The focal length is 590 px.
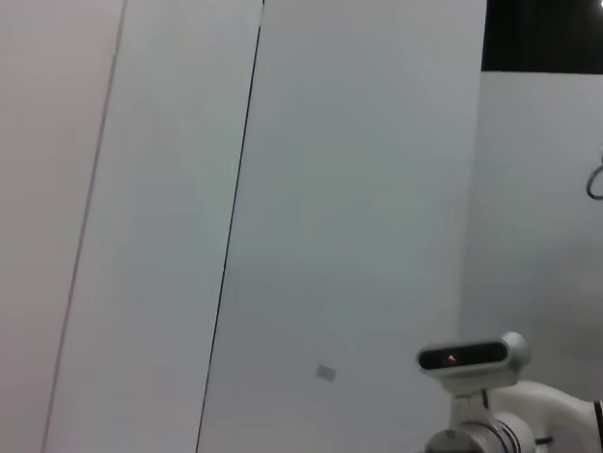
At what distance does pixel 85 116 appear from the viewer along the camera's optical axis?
592 millimetres

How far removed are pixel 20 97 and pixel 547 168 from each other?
117.7 cm

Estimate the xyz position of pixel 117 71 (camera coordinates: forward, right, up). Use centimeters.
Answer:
(63.2, -19.7, 16.6)

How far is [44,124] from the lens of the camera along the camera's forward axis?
1.791 feet

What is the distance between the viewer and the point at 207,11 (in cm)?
81.9

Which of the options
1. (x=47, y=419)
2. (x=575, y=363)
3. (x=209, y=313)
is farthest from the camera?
(x=575, y=363)

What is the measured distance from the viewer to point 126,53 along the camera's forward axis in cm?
64.6

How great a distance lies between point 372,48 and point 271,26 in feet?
0.568

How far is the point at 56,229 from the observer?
1.859 ft

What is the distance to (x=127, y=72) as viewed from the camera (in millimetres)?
650

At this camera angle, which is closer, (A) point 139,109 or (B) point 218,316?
(A) point 139,109

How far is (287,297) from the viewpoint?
910mm

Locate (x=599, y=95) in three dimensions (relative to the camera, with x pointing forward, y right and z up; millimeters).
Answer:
(1419, 707, 312)

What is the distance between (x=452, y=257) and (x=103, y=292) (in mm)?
510

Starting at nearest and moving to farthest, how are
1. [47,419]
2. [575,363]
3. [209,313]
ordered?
[47,419] → [209,313] → [575,363]

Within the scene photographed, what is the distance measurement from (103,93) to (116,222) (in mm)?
140

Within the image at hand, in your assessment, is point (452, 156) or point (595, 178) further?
point (595, 178)

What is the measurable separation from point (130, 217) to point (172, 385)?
0.846 ft

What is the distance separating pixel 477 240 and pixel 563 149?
30.3 cm

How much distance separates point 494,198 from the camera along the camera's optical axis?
4.463ft

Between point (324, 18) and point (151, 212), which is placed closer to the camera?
point (151, 212)

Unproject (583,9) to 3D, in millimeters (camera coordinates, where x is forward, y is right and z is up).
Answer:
(3257, 1537, 1187)

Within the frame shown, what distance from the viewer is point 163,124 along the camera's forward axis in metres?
0.728
